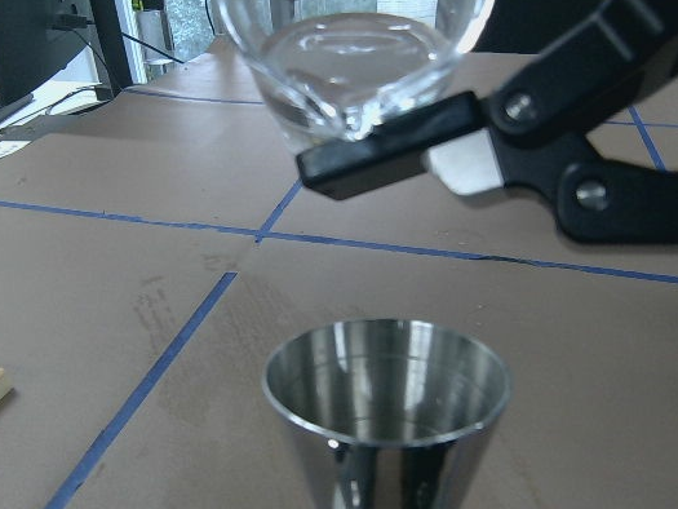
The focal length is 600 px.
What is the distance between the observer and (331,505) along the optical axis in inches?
7.53

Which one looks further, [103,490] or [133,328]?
[133,328]

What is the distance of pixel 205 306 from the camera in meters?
0.480

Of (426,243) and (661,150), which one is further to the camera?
(661,150)

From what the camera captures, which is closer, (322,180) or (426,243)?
(322,180)

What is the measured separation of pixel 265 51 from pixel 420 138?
0.039 m

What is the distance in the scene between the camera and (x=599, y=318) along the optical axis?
17.93 inches

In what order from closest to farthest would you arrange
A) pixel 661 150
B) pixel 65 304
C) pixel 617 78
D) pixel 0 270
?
pixel 617 78 → pixel 65 304 → pixel 0 270 → pixel 661 150

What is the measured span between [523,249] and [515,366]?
16.1cm

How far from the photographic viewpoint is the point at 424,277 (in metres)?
0.510

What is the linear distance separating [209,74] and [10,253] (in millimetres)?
645

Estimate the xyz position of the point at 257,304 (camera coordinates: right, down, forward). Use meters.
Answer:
(-0.065, 0.040, 0.482)

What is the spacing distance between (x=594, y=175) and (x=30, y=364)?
42.5 cm

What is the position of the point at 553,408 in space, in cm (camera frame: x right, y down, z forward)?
(13.4, 9.7, 37.7)

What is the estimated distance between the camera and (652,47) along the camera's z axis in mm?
100

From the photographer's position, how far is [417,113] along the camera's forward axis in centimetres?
11.7

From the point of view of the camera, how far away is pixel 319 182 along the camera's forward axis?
12.6cm

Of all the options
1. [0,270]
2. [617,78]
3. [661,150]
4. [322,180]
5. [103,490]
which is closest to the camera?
[617,78]

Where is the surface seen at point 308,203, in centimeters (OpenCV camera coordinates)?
(-3.3, -5.4, 63.8)

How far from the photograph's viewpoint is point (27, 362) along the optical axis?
16.76 inches

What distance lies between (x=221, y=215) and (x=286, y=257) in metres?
0.115

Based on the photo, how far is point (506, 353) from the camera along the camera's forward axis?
1.389 ft

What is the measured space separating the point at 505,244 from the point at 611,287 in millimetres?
100
